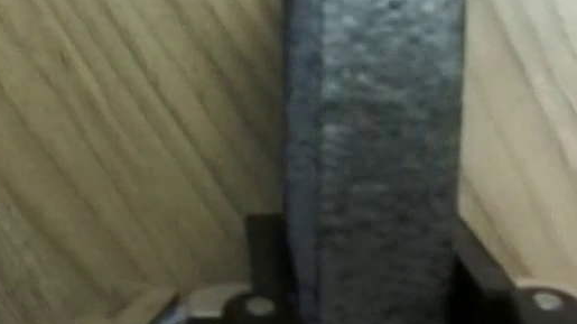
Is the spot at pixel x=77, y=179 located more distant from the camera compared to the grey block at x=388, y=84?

yes

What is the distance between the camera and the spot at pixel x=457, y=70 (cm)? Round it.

approximately 15 centimeters

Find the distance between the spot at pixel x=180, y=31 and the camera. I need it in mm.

approximately 198 millimeters

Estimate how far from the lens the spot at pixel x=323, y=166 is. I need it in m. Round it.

approximately 0.15 meters

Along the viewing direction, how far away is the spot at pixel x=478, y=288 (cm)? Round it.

approximately 14 centimeters

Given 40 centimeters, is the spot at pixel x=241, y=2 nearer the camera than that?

yes

